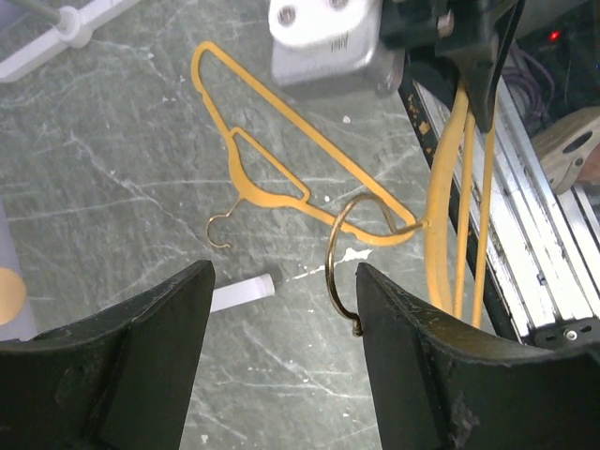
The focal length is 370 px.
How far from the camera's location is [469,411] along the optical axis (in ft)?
0.214

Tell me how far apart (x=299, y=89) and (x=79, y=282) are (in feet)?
2.069

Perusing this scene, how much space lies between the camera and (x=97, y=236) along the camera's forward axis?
1.989 ft

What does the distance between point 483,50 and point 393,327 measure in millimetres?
119

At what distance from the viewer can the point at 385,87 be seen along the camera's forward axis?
4.72 inches

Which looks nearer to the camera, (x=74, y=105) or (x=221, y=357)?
(x=221, y=357)

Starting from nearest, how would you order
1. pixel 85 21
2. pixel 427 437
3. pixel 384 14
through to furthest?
pixel 427 437, pixel 384 14, pixel 85 21

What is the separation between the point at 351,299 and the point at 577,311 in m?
0.254

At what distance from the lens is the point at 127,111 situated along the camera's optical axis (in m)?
0.589

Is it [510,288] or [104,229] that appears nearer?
[510,288]

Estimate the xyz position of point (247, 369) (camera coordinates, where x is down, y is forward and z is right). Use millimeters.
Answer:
(204, 525, -73)

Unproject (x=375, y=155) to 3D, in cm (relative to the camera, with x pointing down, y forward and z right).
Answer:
(-9.3, 47.2, 9.8)

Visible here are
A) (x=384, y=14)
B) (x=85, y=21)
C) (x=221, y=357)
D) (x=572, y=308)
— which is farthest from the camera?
(x=85, y=21)

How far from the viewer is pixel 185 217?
1.823ft

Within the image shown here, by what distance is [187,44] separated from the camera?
0.555m

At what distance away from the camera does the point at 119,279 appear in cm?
59.2

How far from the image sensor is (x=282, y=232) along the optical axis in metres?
0.510

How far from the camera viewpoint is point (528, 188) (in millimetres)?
419

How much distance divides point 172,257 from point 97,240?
15.0 centimetres

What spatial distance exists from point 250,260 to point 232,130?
0.188 meters

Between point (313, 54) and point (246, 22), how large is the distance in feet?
1.587

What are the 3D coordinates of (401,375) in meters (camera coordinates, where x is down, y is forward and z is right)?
(0.040, 0.100, 0.028)

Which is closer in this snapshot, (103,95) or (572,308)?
(572,308)
